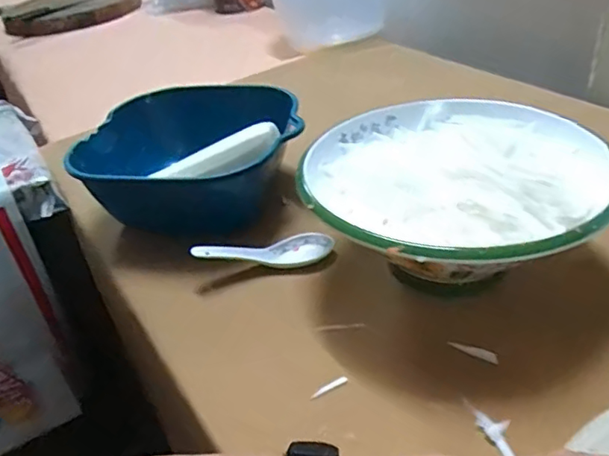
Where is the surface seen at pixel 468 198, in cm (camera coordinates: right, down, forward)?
(11.5, -2.1, 39.5)

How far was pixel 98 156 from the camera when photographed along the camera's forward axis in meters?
0.569

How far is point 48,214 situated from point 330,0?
2.045 feet

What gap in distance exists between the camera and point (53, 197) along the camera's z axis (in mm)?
629

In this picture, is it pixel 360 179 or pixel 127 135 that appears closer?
pixel 360 179

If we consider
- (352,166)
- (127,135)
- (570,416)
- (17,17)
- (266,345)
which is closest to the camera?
(570,416)

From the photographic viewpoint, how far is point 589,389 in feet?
1.229

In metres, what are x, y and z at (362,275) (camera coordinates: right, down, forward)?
(0.050, 0.041, 0.482)

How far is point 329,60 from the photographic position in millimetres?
820

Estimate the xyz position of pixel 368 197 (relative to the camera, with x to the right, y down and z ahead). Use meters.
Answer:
(0.049, -0.024, 0.433)

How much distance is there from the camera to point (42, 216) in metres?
0.632

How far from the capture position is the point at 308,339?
0.432 meters

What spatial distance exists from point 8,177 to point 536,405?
58.2 cm

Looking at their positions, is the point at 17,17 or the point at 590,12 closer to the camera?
the point at 590,12

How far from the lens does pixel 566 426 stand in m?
0.358

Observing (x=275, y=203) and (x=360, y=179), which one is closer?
(x=360, y=179)

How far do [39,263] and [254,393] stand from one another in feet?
1.355

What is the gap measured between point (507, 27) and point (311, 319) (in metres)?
0.562

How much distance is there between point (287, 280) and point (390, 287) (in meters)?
0.089

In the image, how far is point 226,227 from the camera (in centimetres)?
58.3

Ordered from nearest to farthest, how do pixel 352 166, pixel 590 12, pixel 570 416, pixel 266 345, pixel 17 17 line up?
pixel 570 416
pixel 266 345
pixel 352 166
pixel 590 12
pixel 17 17

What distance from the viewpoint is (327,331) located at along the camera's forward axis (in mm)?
439

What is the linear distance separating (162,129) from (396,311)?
330mm
